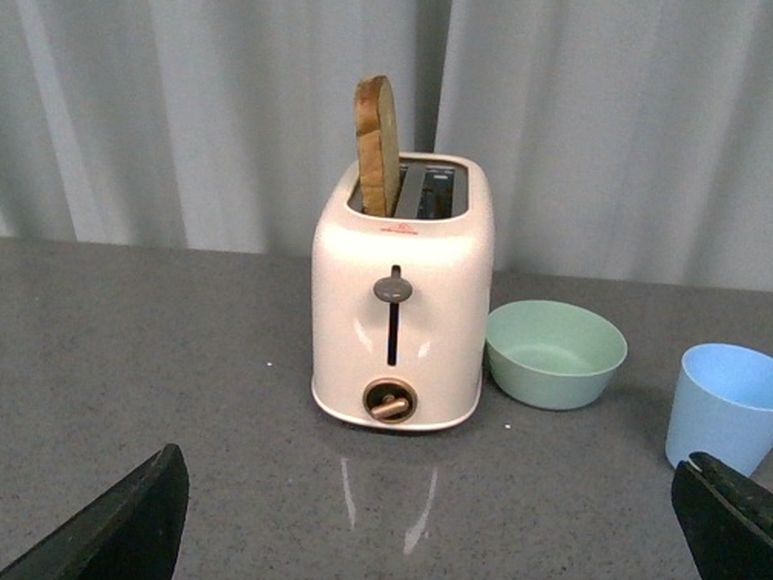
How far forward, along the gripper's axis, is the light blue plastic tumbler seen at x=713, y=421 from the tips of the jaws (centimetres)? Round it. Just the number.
25
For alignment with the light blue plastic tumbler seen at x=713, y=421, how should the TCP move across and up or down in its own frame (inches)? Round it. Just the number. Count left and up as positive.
(-9, -7)
